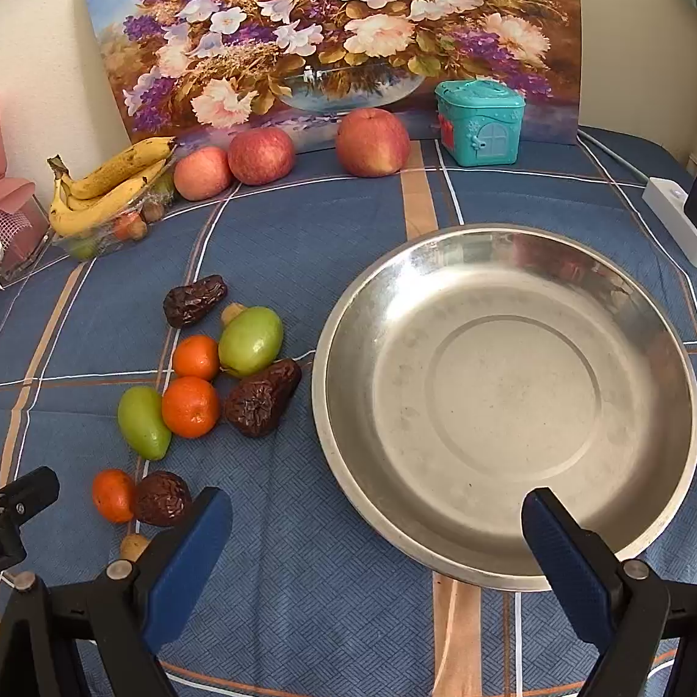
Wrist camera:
- From the camera's view, is it untrue that the power strip is not to the left of the wrinkled brown date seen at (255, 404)?
[A] yes [B] no
- B
- When the power strip is pulled away from the wrinkled brown date, which side of the power strip goes last, right or left?
[A] right [B] left
- B
